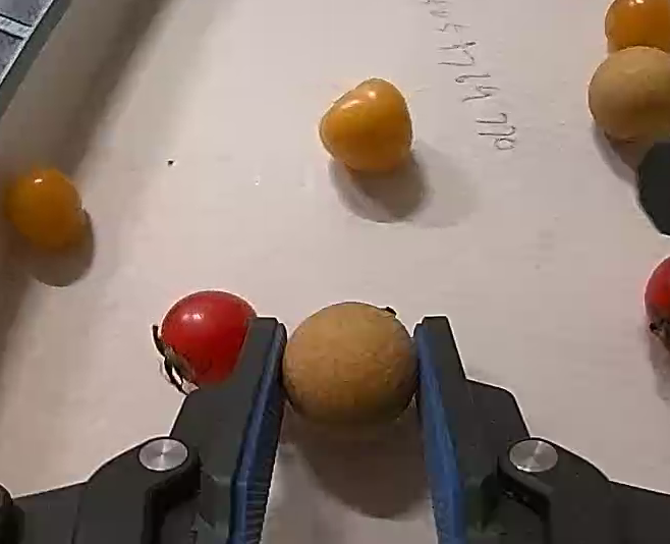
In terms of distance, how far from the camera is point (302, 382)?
107 mm

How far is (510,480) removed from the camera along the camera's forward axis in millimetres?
79

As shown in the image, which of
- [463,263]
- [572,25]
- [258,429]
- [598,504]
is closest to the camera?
[598,504]

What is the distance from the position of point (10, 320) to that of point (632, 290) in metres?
0.153

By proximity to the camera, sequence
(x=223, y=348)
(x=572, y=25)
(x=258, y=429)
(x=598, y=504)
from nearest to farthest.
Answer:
(x=598, y=504) < (x=258, y=429) < (x=223, y=348) < (x=572, y=25)

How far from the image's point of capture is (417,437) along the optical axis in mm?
129

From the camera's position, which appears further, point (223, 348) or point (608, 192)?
point (608, 192)

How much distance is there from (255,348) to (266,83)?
89mm

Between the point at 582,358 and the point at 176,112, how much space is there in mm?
124

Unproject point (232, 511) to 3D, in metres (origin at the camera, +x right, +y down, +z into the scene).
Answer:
(-0.013, 0.032, 0.077)

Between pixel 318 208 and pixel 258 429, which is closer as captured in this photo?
pixel 258 429

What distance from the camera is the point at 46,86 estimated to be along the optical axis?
15.0 cm

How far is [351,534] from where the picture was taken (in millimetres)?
123

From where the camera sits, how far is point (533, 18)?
17.3 centimetres

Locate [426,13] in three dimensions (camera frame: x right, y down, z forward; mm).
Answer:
(28, -77, 176)

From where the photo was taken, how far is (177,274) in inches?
5.82

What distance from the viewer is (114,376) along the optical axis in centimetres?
13.9

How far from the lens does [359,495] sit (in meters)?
0.126

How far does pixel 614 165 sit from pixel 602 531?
0.111 meters

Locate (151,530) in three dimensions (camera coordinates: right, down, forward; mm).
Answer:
(-22, 32, 70)

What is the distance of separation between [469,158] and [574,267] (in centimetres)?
3.9

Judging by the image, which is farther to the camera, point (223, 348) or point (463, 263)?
point (463, 263)

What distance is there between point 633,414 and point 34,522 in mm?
119
